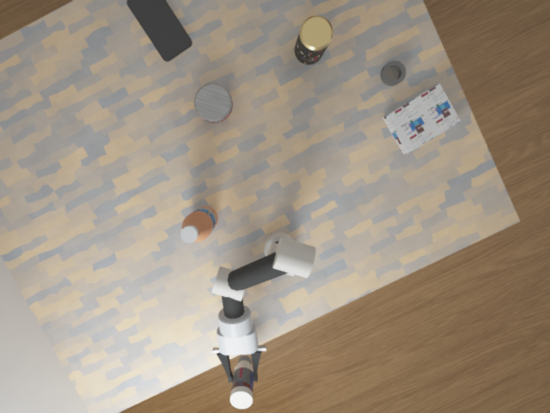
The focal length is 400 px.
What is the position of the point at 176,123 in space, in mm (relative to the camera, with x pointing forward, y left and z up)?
(918, 228, 192)

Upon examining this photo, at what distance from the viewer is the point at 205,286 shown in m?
0.957

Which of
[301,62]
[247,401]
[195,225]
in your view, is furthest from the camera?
[301,62]

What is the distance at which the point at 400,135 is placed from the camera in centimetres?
91.4

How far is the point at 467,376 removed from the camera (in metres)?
1.694

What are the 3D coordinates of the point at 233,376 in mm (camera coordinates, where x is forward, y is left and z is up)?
(887, 93, -376)

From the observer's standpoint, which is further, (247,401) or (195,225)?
(247,401)

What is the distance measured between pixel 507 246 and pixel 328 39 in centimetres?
127.6

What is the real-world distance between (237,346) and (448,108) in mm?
689

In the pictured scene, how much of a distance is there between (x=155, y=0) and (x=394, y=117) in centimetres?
59.2

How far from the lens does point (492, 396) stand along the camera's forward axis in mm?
1707

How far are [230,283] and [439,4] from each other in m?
1.385

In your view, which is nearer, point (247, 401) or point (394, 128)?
point (247, 401)

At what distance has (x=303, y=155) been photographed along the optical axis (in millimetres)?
938

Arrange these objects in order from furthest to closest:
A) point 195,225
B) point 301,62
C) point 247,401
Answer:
point 301,62 → point 247,401 → point 195,225

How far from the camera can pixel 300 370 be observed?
1.660 meters

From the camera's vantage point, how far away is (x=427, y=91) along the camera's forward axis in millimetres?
908

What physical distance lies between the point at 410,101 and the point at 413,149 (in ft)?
0.350

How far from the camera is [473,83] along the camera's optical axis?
62.24 inches

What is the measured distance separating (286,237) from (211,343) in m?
0.324

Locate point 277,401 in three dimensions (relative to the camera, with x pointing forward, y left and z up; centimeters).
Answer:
(166.9, -0.7, -80.7)

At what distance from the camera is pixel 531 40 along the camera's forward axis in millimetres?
1576
